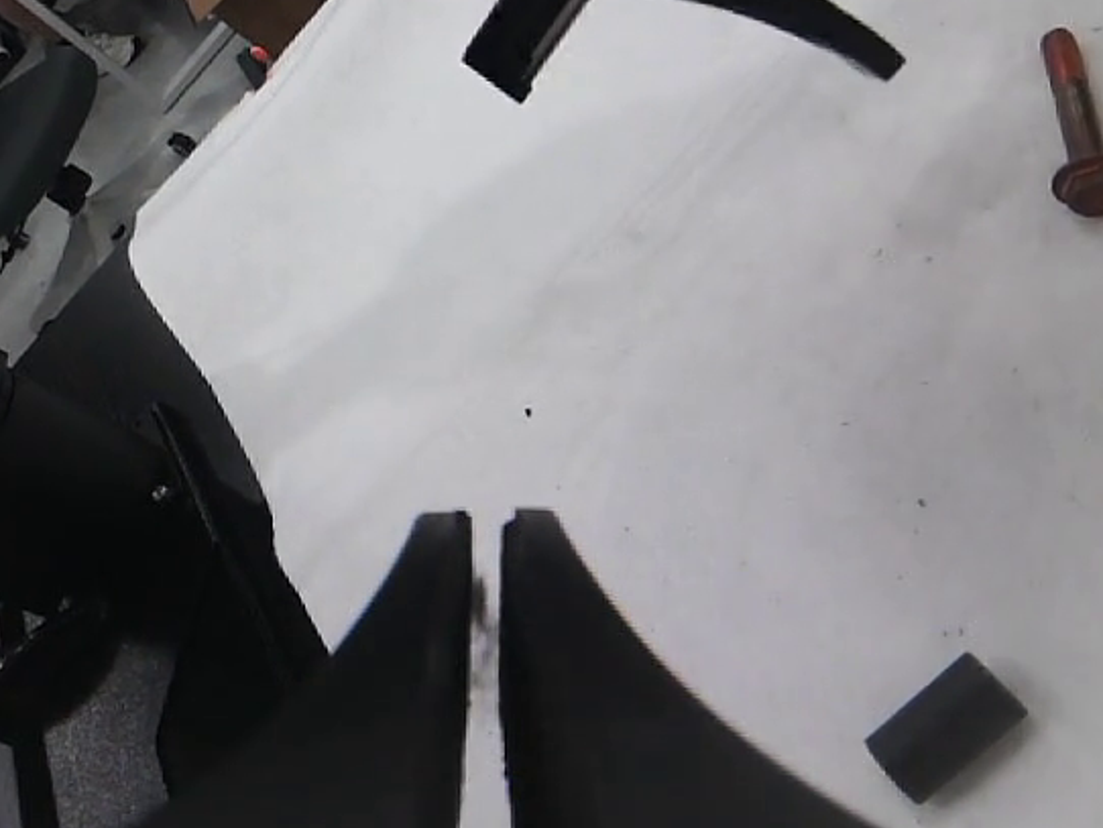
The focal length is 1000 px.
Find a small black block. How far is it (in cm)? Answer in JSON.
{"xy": [947, 729], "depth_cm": 23.3}
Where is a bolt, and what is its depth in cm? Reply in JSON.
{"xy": [1077, 123], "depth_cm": 29.4}
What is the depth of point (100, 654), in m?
0.471
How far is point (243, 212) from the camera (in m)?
0.616
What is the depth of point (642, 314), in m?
0.374
